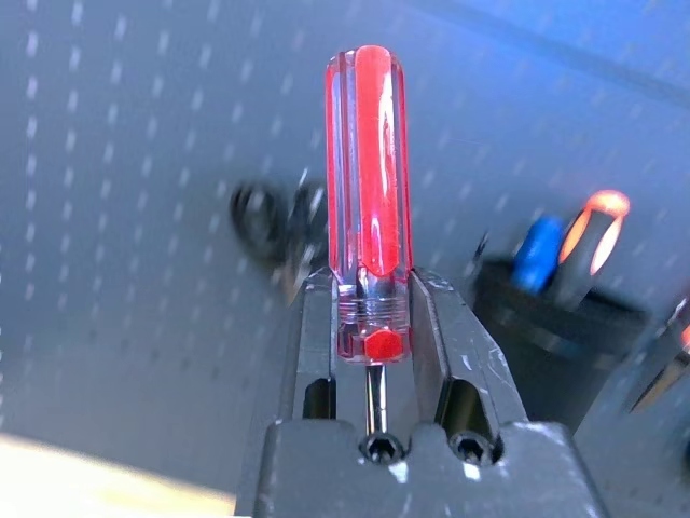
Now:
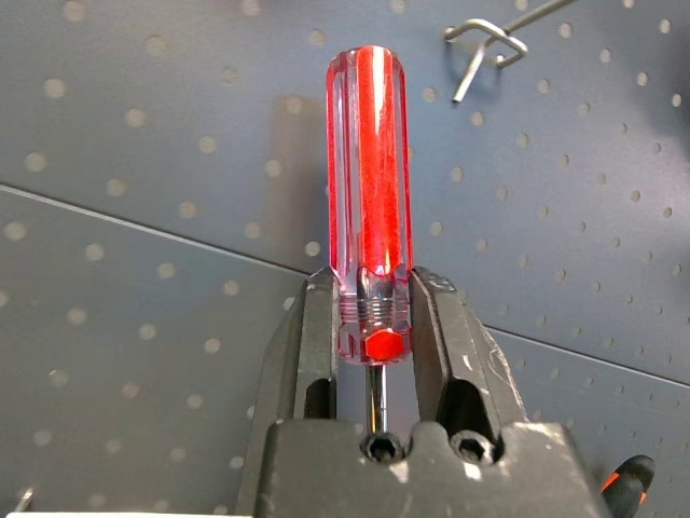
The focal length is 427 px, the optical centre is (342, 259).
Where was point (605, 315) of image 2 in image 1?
out of view
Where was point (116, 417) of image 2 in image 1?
hidden
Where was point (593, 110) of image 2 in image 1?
out of view
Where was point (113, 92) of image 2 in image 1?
out of view
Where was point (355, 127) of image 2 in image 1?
moved
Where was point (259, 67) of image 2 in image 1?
out of view
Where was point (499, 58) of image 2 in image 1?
out of view
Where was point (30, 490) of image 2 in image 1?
hidden
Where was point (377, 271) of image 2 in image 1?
moved
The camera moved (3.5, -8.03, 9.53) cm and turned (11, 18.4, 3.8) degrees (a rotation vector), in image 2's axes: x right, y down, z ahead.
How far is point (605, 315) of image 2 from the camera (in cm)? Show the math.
Same point in image 1: out of view, so can't triangulate
Depth by eye ≈ 22.1 cm
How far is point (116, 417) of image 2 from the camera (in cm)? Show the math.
Same point in image 1: hidden, so can't triangulate
Depth by eye ≈ 16.1 cm
